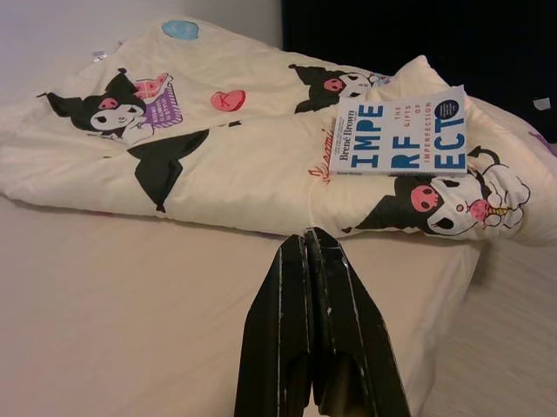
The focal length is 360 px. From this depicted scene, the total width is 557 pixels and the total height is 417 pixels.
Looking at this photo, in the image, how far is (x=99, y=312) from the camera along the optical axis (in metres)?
0.43

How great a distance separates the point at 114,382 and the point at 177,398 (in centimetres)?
7.2

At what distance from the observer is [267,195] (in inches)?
19.12

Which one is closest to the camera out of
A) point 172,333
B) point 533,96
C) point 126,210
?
point 172,333

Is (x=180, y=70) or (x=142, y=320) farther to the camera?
(x=180, y=70)

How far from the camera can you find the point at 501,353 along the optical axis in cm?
80.3

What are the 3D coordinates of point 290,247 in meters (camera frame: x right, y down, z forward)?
(0.001, 0.010, 0.094)

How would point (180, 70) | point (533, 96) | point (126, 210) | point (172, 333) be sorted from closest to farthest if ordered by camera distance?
point (172, 333), point (126, 210), point (180, 70), point (533, 96)

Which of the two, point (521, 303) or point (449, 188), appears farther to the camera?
point (521, 303)

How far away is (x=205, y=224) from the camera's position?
53.1cm

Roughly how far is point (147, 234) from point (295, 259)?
475 mm

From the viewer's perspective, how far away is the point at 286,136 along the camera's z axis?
55.5 cm

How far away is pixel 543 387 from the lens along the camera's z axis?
0.77 m

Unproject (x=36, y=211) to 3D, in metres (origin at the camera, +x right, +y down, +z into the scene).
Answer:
(-0.384, 0.006, 0.548)

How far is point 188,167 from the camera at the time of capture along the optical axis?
495 mm

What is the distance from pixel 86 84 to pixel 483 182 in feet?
2.47

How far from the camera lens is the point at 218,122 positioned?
2.178 feet

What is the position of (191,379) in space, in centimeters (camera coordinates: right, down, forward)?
(-10.0, 18.3, 38.0)

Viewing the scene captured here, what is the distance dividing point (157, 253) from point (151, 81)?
1.440ft

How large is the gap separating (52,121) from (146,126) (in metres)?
0.16

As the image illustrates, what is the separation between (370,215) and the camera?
1.553ft

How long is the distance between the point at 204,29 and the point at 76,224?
60.2 centimetres

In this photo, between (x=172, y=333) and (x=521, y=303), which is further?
(x=521, y=303)
